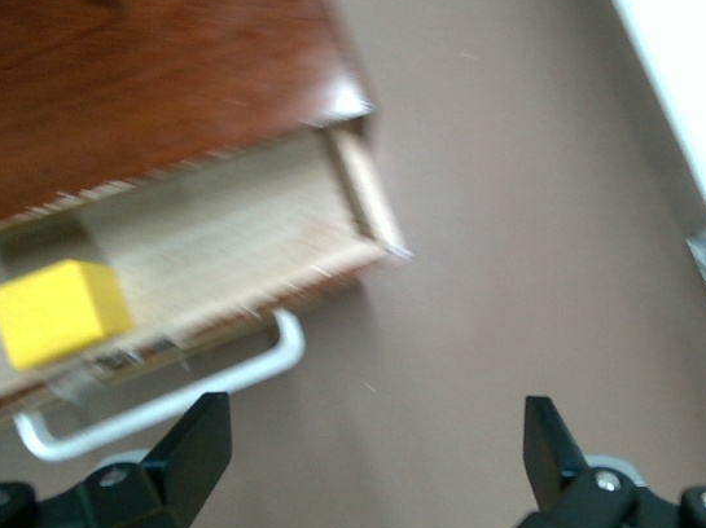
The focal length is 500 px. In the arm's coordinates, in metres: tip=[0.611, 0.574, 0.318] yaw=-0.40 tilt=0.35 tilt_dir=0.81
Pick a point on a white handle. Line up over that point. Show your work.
White handle: pixel (272, 363)
Going straight down, the gripper lands at: (359, 359)
Offset right in the image ≈ -0.058 m
Offset up in the image ≈ 0.006 m
Image right, in the arm's axes = (cos(yaw), sin(yaw)) = (cos(-0.40), sin(-0.40)) = (0.921, -0.389)
Image up, in the arm's axes = (-sin(yaw), cos(yaw)) = (0.389, 0.921)
Move = offset right × image right + offset up × image up = -0.058 × (0.921, -0.389) + 0.006 × (0.389, 0.921) = (-0.051, 0.028) m
Goal = tip + move = (0.611, 0.574) + (-0.051, 0.028) = (0.560, 0.602) m
Length of the move = √((-0.051)² + 0.028²) = 0.058 m
Lined up already (within 0.02 m)? 0.058 ≥ 0.02, so no
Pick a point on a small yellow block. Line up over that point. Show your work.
Small yellow block: pixel (65, 307)
Going straight down, the gripper lands at: (359, 359)
Offset right in the image ≈ -0.176 m
Offset up in the image ≈ 0.039 m
Image right, in the arm's axes = (cos(yaw), sin(yaw)) = (cos(-0.40), sin(-0.40)) = (0.921, -0.389)
Image up, in the arm's axes = (-sin(yaw), cos(yaw)) = (0.389, 0.921)
Move = offset right × image right + offset up × image up = -0.176 × (0.921, -0.389) + 0.039 × (0.389, 0.921) = (-0.147, 0.104) m
Goal = tip + move = (0.611, 0.574) + (-0.147, 0.104) = (0.464, 0.678) m
Length of the move = √((-0.147)² + 0.104²) = 0.180 m
Lined up already (within 0.02 m)? 0.180 ≥ 0.02, so no
